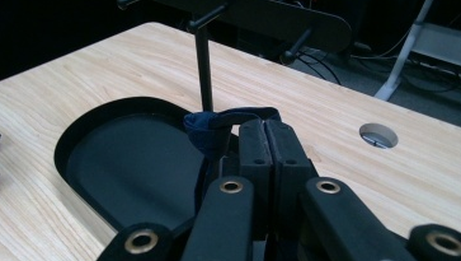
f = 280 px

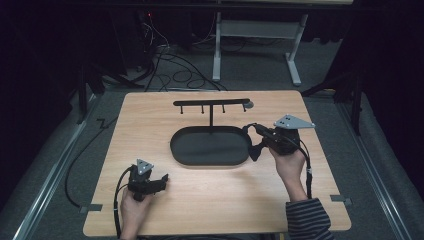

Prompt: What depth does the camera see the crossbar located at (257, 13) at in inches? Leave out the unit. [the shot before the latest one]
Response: 7.6

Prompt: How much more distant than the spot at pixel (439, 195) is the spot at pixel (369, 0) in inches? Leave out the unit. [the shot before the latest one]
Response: 39.1

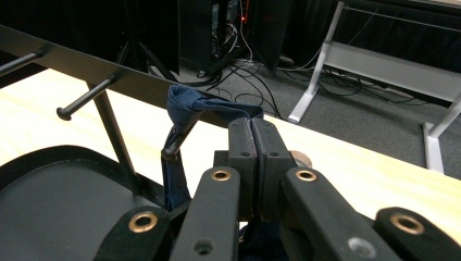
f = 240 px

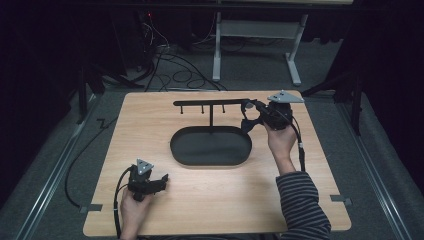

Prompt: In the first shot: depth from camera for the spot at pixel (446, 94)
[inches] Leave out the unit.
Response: 58.8

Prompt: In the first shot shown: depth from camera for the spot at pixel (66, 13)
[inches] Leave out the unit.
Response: 41.6

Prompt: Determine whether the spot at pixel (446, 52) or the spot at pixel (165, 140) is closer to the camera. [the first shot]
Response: spot at pixel (165, 140)

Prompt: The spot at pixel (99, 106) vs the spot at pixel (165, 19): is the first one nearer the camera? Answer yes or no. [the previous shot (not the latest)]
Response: yes

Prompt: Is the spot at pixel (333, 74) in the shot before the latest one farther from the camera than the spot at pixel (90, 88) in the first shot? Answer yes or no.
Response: yes

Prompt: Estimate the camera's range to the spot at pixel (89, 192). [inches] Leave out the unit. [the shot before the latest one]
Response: 11.6

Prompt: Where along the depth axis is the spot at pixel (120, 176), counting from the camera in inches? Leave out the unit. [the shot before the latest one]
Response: 12.2

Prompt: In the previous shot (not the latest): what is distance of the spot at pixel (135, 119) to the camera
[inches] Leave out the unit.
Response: 15.9

